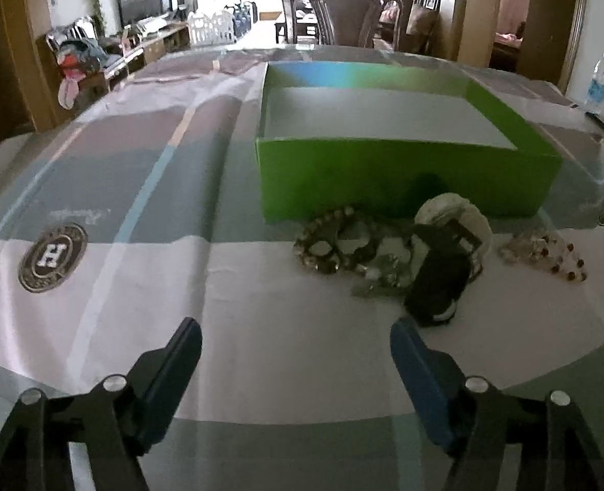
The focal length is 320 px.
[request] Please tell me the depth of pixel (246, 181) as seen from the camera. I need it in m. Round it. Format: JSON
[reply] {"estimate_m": 0.29}
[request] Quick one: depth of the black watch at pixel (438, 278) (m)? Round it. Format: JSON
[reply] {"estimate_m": 0.17}
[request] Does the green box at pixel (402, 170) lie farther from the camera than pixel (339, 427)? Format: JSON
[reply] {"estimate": true}
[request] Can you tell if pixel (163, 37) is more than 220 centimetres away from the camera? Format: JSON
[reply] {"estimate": true}
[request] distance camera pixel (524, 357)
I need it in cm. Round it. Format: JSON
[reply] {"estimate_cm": 17}
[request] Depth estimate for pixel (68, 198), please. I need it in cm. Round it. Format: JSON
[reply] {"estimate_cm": 28}
